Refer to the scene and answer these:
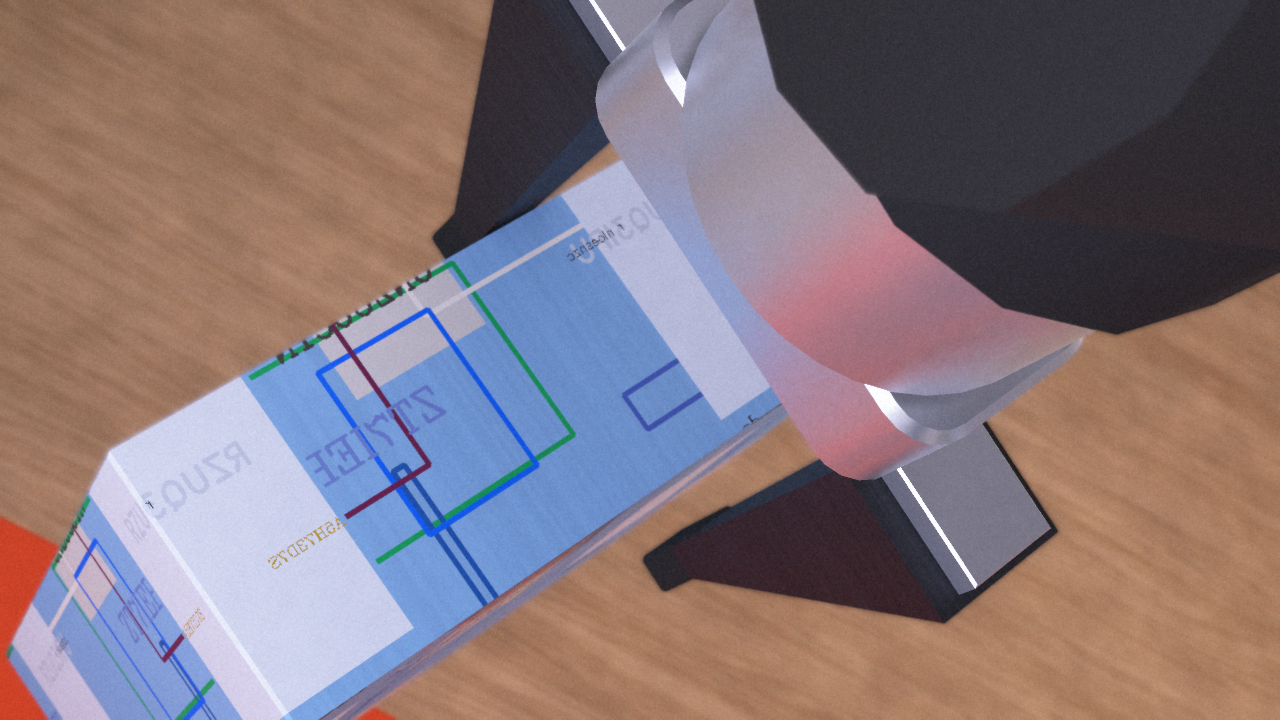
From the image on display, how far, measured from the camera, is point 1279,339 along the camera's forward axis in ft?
8.20

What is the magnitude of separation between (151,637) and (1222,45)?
0.28 m

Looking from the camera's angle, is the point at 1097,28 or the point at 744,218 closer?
the point at 1097,28

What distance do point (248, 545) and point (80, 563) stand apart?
0.06 meters

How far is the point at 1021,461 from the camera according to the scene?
220.1cm

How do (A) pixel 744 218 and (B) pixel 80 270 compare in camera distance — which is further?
(B) pixel 80 270

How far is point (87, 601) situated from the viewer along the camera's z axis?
43.2cm

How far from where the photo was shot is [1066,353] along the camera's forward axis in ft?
1.14

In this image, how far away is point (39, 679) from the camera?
1.613 feet

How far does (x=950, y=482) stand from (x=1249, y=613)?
1.98 meters

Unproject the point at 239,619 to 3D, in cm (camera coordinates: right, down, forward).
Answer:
(-7.1, 4.6, 37.7)

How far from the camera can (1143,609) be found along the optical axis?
2.17m

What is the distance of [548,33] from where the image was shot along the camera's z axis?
36.3 centimetres

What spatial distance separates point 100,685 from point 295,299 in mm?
1462

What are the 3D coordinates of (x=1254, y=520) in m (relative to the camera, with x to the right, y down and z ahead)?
(0.665, 0.174, 2.313)

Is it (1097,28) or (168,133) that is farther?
(168,133)

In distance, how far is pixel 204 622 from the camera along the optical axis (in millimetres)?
382
